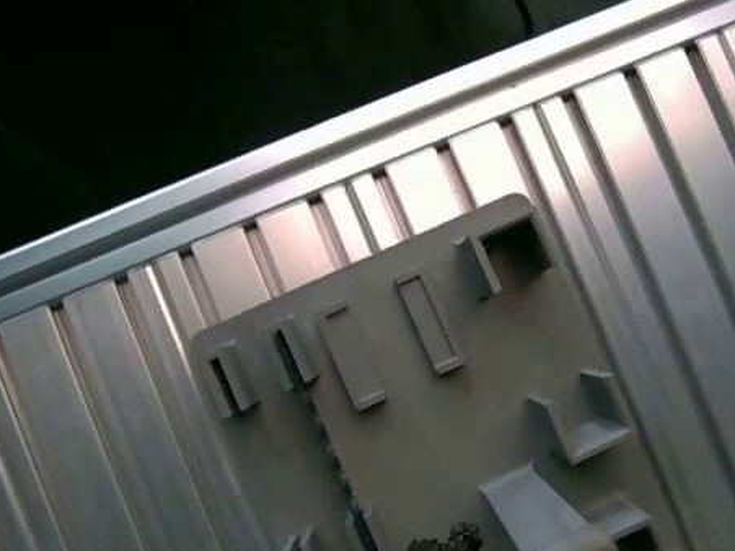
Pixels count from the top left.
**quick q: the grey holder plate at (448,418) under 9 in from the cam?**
No.

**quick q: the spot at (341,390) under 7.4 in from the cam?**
No.

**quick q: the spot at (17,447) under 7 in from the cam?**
No.

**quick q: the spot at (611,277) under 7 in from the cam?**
No.

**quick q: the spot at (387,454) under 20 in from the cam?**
Yes.

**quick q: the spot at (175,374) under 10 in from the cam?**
No.

